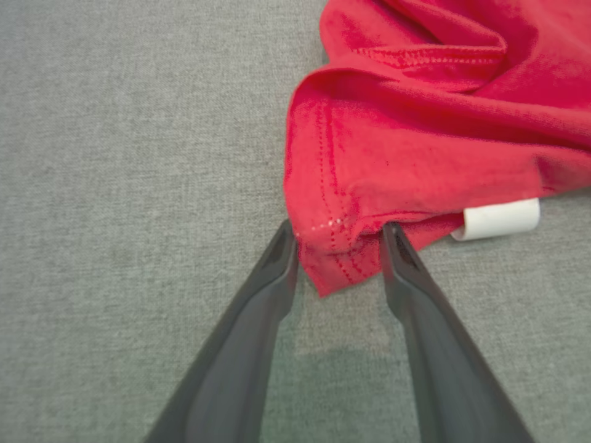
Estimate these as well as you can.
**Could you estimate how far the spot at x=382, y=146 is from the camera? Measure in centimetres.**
10.8 centimetres

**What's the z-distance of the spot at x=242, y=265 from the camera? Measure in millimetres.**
111 millimetres

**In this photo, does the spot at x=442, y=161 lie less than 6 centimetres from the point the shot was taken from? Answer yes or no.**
no

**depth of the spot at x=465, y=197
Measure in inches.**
3.7 inches

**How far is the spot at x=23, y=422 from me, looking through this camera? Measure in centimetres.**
10.1 centimetres

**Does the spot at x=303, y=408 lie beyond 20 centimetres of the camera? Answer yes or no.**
no

